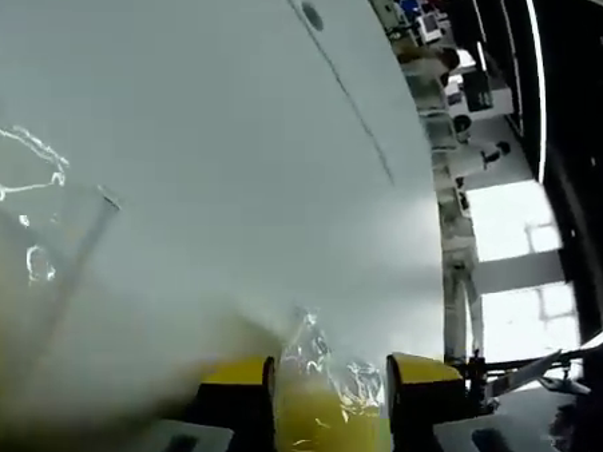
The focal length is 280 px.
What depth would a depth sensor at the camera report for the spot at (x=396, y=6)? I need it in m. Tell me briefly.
Its depth is about 2.044 m.
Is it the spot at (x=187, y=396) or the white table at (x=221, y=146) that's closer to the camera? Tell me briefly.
The spot at (x=187, y=396) is the nearer one.
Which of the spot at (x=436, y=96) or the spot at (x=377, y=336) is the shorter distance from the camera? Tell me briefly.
The spot at (x=377, y=336), it seems.
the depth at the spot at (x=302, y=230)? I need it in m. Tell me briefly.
0.172 m, roughly.
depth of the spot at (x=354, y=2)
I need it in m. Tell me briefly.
Around 0.440 m.
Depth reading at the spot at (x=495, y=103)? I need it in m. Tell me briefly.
Maybe 5.012 m.
